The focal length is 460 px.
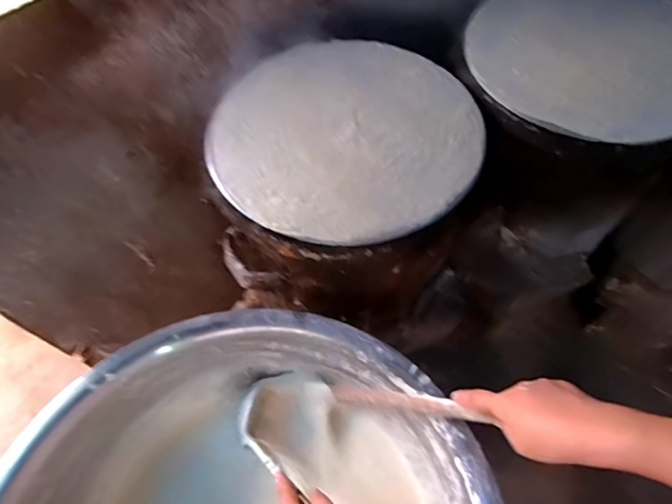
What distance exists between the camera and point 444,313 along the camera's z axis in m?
0.97

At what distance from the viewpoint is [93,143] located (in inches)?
31.53

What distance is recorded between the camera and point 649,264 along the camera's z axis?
1006mm

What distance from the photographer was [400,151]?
24.13 inches

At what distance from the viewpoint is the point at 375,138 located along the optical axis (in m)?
0.62

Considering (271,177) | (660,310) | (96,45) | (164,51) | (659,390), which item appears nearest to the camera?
(271,177)

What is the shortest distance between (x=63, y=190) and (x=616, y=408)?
0.83m

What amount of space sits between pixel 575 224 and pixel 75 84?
0.85m

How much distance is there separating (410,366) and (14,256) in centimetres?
61.3

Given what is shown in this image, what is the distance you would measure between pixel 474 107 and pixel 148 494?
0.78 meters

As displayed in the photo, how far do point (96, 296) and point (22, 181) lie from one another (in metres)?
0.28

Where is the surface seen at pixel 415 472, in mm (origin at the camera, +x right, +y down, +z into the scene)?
(109, 300, 625)

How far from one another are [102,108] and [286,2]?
362 mm

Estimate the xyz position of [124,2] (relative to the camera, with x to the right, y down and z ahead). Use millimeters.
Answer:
(-312, -369, 693)

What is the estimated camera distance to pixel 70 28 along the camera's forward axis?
67.1cm

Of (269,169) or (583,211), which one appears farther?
(583,211)

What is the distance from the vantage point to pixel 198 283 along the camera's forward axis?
124.0 cm

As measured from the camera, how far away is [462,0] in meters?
0.82

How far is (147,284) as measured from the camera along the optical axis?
1.05 metres

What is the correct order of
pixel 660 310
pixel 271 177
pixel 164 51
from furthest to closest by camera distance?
pixel 660 310 > pixel 164 51 > pixel 271 177

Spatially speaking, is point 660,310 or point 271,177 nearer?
point 271,177

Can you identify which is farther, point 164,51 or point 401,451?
point 164,51

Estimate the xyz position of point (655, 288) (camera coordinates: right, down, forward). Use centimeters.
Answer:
(73.3, 8.4, 103.9)
